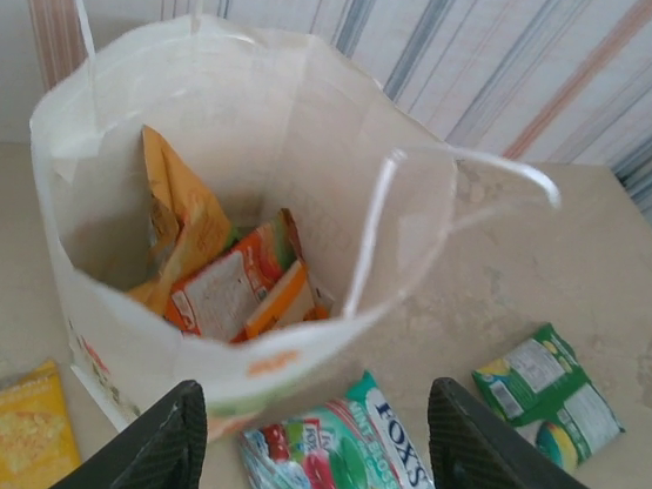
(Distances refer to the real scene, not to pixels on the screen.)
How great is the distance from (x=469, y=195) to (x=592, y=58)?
22.7 cm

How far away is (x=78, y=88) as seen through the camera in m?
0.216

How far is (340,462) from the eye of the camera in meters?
0.372

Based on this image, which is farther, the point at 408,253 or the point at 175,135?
the point at 175,135

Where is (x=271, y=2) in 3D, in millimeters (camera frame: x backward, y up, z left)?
(-417, 223, 50)

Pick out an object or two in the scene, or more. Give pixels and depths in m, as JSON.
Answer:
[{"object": "mint packet", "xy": [350, 463], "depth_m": 0.375}, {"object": "tall orange packet", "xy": [180, 222], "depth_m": 0.289}, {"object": "green packet", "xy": [548, 393], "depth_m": 0.486}, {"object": "small orange packet", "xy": [289, 299], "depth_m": 0.373}, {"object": "red-orange packet", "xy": [221, 293], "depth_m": 0.346}]

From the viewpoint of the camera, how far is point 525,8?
497 mm

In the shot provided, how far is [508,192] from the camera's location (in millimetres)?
698

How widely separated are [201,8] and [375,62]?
196 mm

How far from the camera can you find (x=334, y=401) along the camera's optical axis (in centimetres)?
40.6

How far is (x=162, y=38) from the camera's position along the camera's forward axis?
0.254 meters

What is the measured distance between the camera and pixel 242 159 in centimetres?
37.1

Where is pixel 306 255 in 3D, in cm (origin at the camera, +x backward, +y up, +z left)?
(-43.3, -1.1, 1.9)

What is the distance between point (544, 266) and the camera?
636mm

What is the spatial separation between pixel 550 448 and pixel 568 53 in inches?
18.01

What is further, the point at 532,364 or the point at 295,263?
the point at 532,364

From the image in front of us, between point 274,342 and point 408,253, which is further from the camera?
point 408,253

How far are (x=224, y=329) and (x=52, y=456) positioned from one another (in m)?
0.155
